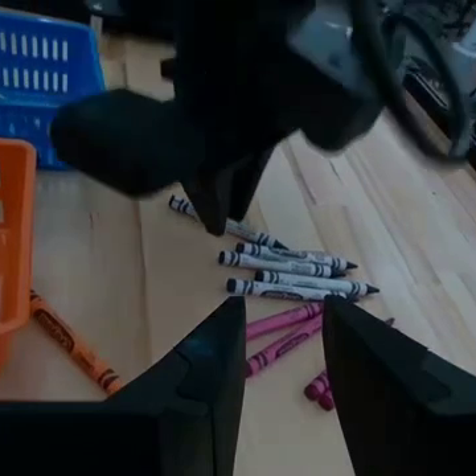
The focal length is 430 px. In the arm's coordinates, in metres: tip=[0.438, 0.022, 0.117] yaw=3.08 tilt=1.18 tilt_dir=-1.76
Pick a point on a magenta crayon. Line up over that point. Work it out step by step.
Magenta crayon: at (294, 316)
Where the gripper would land: (184, 473)
Offset right in the image ~ 0.057 m
Offset up in the image ~ 0.093 m
Image right, in the arm's axes = (cos(yaw), sin(yaw)) = (cos(3.08), sin(3.08)) = (-0.998, 0.062)
Image up, in the arm's axes = (-sin(yaw), cos(yaw)) = (-0.062, -0.998)
Move = offset right * image right + offset up * image up = 0.057 * (-0.998, 0.062) + 0.093 * (-0.062, -0.998) = (-0.063, -0.089) m
New position = tip + move = (0.438, 0.022) + (-0.063, -0.089) = (0.375, -0.067) m
Distance to move = sqrt((-0.063)**2 + (-0.089)**2) = 0.109 m
Lined up already (within 0.02 m)? 0.109 >= 0.02, so no
